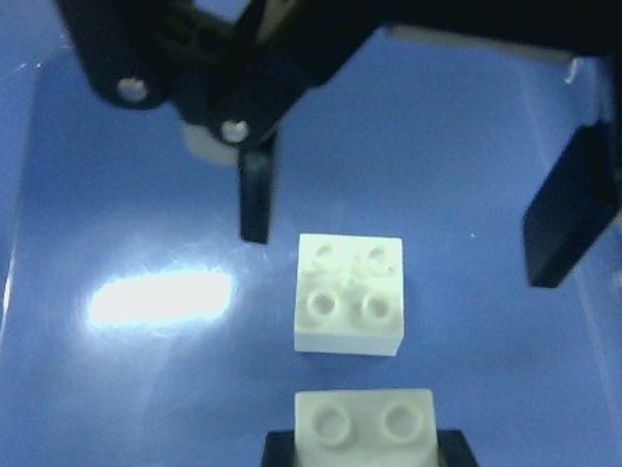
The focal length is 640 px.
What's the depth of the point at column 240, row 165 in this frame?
12.1 centimetres.
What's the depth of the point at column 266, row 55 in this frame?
9.4 centimetres.
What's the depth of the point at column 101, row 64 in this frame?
10.4 centimetres.
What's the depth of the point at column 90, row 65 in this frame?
10.5 centimetres.
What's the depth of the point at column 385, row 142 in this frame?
23.7 centimetres.
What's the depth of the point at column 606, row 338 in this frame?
20.4 centimetres.
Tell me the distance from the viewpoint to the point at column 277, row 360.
20.0 centimetres.
